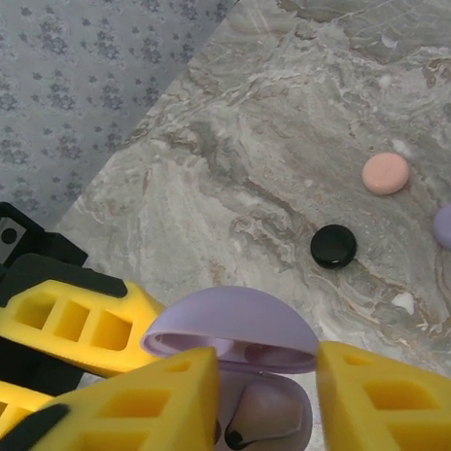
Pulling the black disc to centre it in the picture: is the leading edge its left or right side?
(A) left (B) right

(A)

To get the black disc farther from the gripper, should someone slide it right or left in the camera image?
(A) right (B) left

(A)

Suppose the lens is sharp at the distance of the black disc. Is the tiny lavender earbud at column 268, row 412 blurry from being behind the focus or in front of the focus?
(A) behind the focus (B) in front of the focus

(B)

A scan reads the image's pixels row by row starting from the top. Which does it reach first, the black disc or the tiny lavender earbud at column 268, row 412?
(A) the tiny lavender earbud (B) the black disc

(B)

